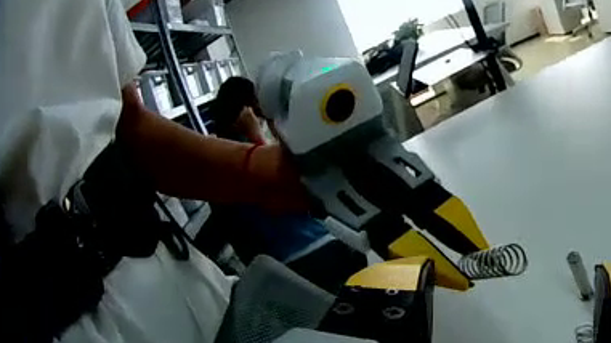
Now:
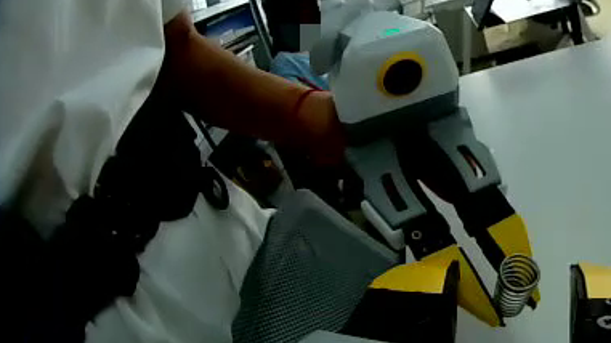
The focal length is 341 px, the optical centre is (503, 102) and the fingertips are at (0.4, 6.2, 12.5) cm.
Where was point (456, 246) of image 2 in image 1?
[414, 230]
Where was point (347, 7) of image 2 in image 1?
[284, 59]
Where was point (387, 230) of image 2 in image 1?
[352, 234]
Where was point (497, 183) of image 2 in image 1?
[433, 178]
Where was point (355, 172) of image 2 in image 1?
[312, 194]
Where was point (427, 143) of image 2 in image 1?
[369, 162]
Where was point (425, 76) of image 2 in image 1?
[358, 101]
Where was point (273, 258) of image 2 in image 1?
[242, 321]
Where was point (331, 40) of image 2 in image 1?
[276, 83]
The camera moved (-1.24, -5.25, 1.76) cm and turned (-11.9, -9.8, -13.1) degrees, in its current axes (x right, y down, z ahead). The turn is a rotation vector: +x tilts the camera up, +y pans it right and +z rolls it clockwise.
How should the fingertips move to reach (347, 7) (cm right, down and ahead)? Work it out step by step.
Same point in image 1: (284, 59)
Lens distortion: too large to triangulate
Estimated depth ~ 18.1 cm
Right of the camera ~ -9.3 cm
Down from the camera ~ -5.6 cm
Offset = (right, down, depth) - fingertips = (-9.3, -5.6, 18.1) - (0.4, 6.2, 12.5) = (-9.7, -11.8, 5.6) cm
Between the fingers? no
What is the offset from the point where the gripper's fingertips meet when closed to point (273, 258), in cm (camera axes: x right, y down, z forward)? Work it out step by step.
Same point in image 1: (242, 321)
Lens distortion: too large to triangulate
Estimated depth ~ 23.4 cm
Right of the camera ~ -21.0 cm
Down from the camera ~ 14.3 cm
Offset = (right, down, depth) - fingertips = (-21.0, 14.3, 23.4) - (0.4, 6.2, 12.5) = (-21.4, 8.1, 10.9) cm
Between the fingers? no
